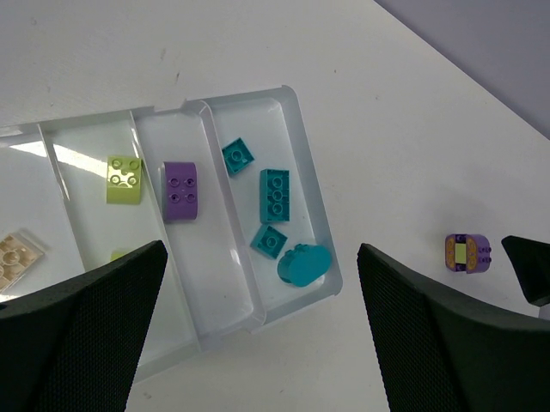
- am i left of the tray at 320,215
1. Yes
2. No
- 1.
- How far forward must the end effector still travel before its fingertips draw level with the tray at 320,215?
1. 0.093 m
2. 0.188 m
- 2.
